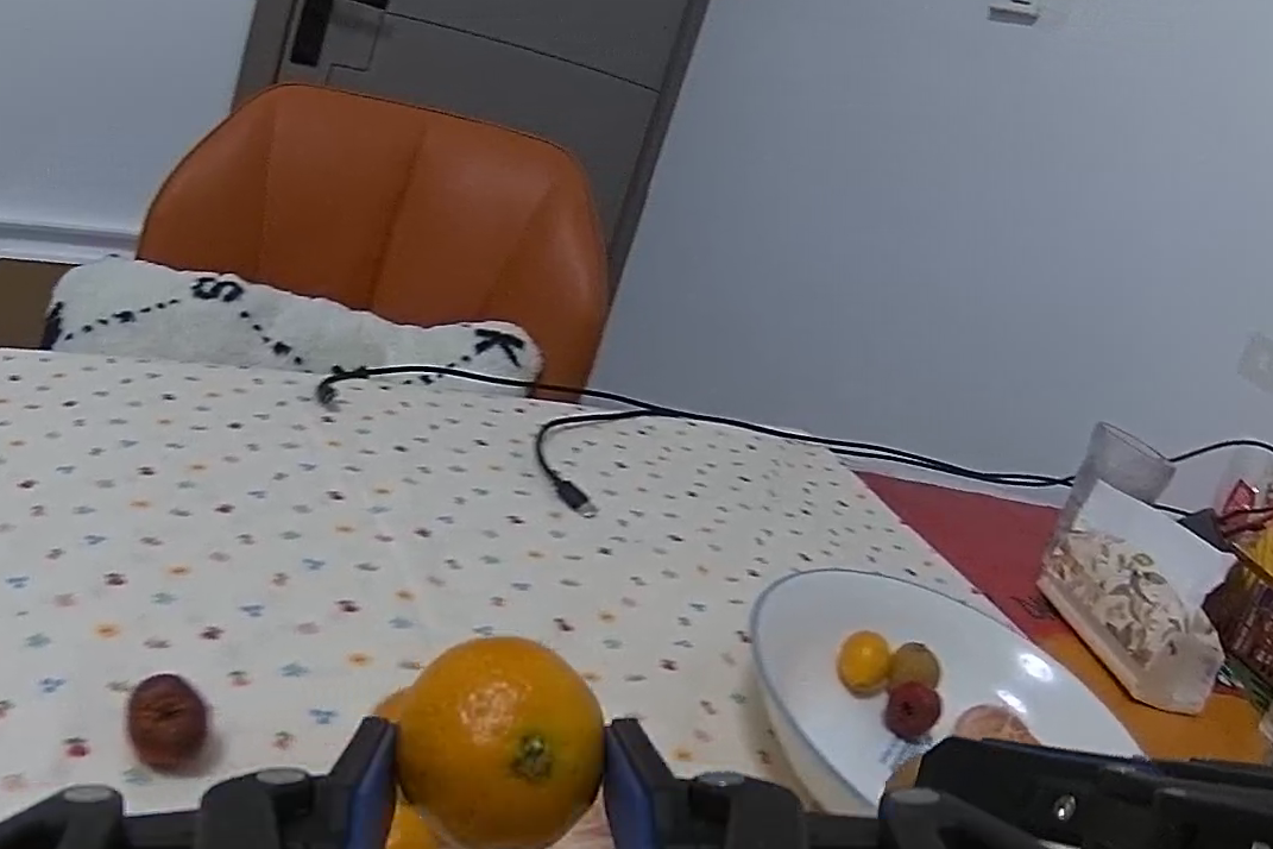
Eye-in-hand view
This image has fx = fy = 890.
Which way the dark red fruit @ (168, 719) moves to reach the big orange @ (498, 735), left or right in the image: right.
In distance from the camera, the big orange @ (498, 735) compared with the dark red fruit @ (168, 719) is closer.
